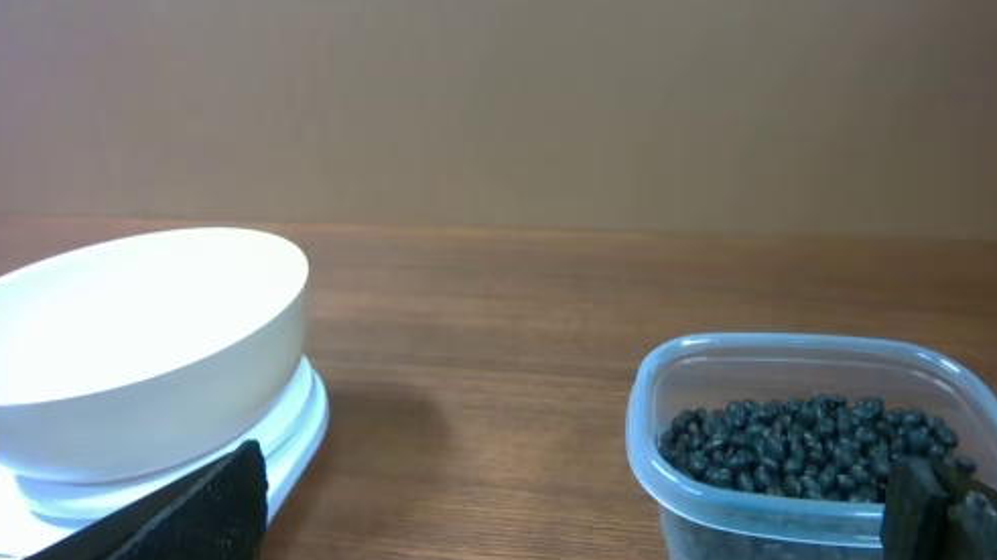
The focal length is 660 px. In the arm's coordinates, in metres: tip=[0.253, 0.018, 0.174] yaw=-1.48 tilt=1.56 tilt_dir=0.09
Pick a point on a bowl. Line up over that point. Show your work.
Bowl: pixel (126, 347)
Where the gripper would land: below the image
Error right in the image ≈ -0.269 m
Error up in the image ≈ 0.245 m
Image right, in the arm's axes = (cos(yaw), sin(yaw)) = (cos(-1.48), sin(-1.48)) = (0.091, -0.996)
Image up, in the arm's axes = (-sin(yaw), cos(yaw)) = (0.996, 0.091)
Move = error right * image right + error up * image up = -0.269 * (0.091, -0.996) + 0.245 * (0.996, 0.091) = (0.220, 0.290) m
Target = tip + move = (0.253, 0.018) + (0.220, 0.290) = (0.473, 0.308) m
Distance to move = sqrt(0.220^2 + 0.290^2) = 0.364 m
Lined up to begin with (within 0.02 m)? 0.364 >= 0.02, so no
